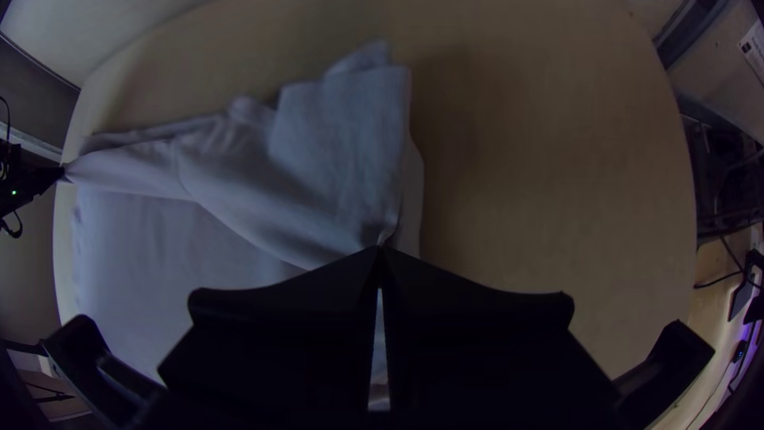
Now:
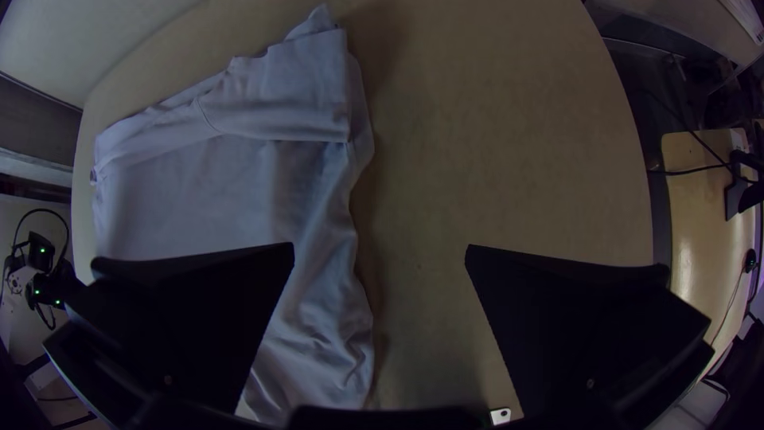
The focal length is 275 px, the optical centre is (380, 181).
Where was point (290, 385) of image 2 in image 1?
out of view
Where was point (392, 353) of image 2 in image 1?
out of view
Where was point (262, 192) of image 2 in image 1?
hidden
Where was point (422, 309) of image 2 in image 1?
out of view
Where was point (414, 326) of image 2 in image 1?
out of view
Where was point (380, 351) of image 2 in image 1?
out of view
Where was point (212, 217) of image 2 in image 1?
hidden
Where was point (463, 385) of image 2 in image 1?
out of view
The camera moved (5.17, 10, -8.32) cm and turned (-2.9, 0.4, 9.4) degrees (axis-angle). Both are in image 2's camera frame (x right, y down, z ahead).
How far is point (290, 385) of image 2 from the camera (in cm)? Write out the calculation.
In image 1: out of view, so can't triangulate
Depth ≈ 23.3 cm
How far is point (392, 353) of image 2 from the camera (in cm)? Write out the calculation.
In image 1: out of view, so can't triangulate
Depth ≈ 22.8 cm
